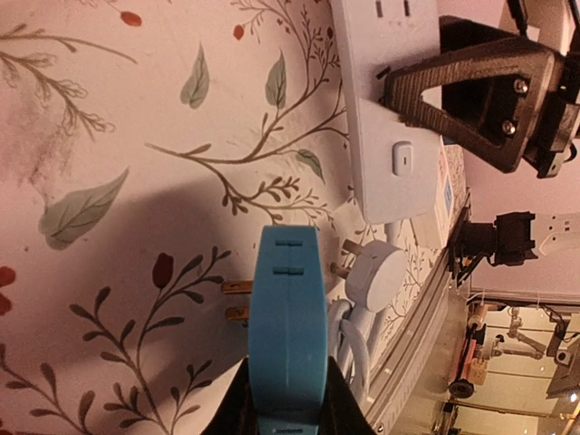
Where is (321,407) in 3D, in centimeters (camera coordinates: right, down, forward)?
(0.8, 4.7, 6.4)

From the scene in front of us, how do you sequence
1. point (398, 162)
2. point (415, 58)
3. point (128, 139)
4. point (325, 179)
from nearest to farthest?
point (128, 139) < point (415, 58) < point (398, 162) < point (325, 179)

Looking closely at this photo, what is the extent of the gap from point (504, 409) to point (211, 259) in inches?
174.39

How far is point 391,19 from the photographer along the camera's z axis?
0.363ft

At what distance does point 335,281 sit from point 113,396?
0.425ft

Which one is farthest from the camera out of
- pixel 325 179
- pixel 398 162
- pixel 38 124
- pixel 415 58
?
pixel 325 179

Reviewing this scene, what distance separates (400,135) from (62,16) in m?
0.143

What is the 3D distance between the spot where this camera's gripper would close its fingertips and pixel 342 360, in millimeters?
61

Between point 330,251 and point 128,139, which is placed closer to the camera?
point 128,139

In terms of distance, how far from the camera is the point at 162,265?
93mm

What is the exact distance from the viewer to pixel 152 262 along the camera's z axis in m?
0.090

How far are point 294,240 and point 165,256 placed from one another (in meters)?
0.043

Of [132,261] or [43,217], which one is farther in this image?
[132,261]

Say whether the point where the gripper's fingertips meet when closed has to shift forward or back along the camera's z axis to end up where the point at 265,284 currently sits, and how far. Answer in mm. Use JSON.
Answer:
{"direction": "back", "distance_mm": 23}

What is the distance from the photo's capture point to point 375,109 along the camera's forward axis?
13.1 cm

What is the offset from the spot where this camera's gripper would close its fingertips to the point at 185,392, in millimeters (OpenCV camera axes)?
(-38, 14, 2)

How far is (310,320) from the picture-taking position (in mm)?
62

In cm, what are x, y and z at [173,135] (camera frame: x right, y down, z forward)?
(-3.8, -2.6, 9.6)

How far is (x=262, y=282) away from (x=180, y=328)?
0.047 m

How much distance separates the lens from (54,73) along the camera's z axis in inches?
2.50

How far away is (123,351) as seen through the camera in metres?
0.080

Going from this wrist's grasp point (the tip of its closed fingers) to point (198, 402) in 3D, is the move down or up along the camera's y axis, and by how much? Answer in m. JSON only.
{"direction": "down", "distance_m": 0.021}

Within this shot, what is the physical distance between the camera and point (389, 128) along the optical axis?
0.135 metres

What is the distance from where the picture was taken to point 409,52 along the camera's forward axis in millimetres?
118

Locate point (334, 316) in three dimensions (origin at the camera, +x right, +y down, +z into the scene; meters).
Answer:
(0.023, 0.050, 0.142)

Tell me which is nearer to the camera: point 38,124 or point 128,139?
point 38,124

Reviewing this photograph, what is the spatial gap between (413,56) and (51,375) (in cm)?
17.9
